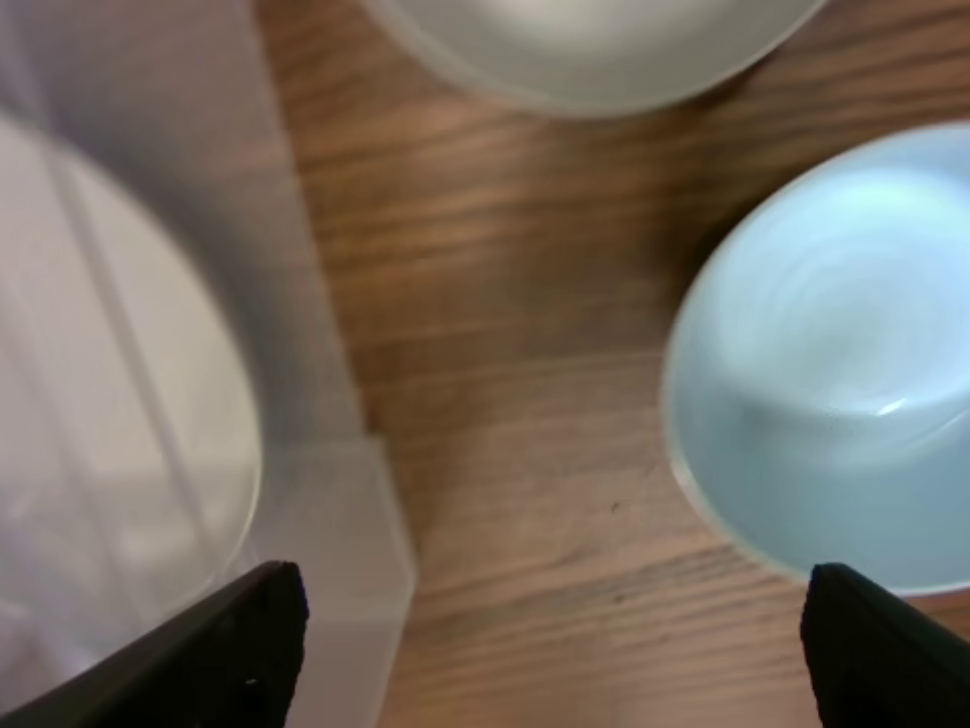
Q1. What's the approach distance from the fingertips to the light blue bowl at column 928, row 383? (Unit: mm)
A1. Roughly 106 mm ahead of the tips.

Q2. does the gripper need to shift left to line up with the light blue bowl at column 928, row 383
A2. No.

